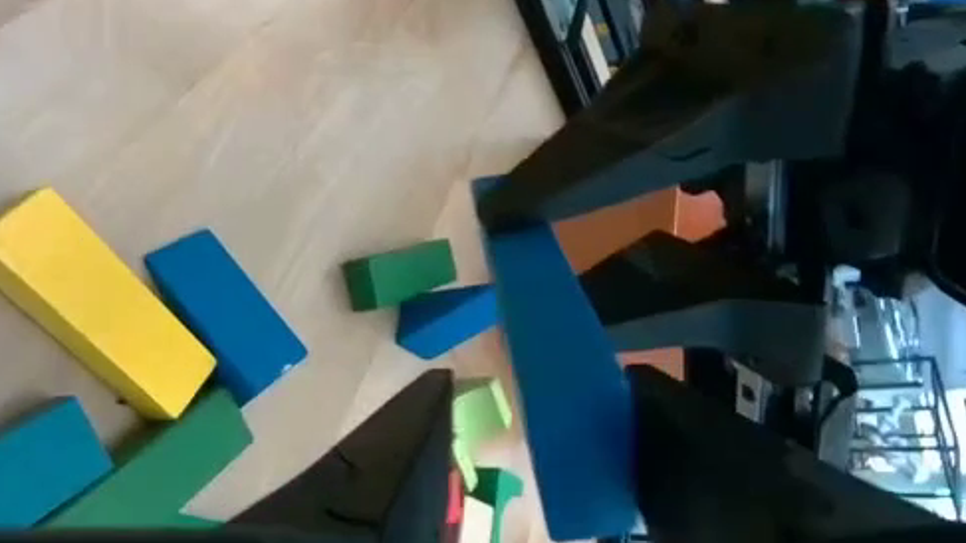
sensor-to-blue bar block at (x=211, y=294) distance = 0.223 metres
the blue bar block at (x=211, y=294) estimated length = 0.059 metres
